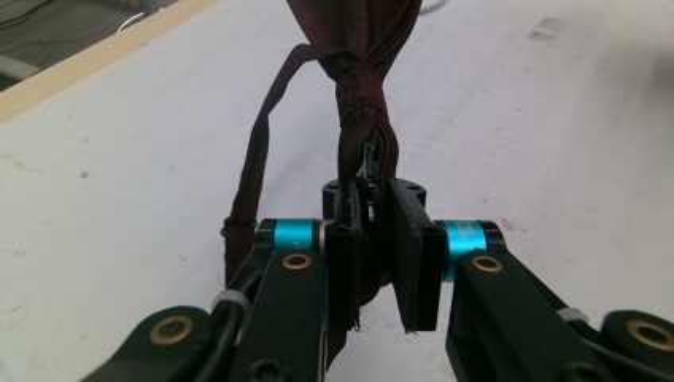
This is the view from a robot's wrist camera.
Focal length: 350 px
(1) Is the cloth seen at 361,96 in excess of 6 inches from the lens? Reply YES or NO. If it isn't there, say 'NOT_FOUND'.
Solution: NO.
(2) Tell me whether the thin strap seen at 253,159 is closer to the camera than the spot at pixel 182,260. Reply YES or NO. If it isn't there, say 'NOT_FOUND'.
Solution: NO.
